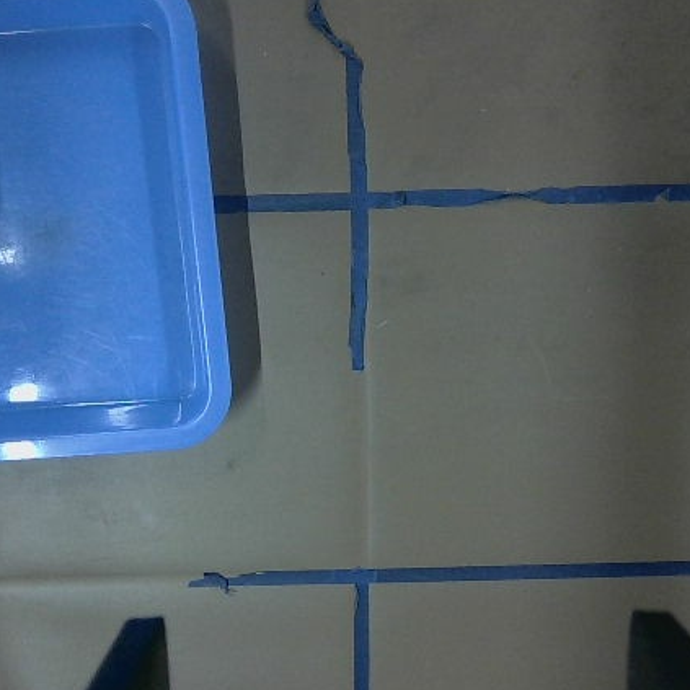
Along the tool's pointing axis, how far past the tip is the blue tray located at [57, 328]? Give it in centimetres. Number only. 30.1
Should the end effector go left or right so it's aligned with the blue tray? left
In the wrist camera's image, what's the vertical gap between the blue tray and the gripper's pointing direction? Give it in centimetres. Number only. Count down as positive. -4.8
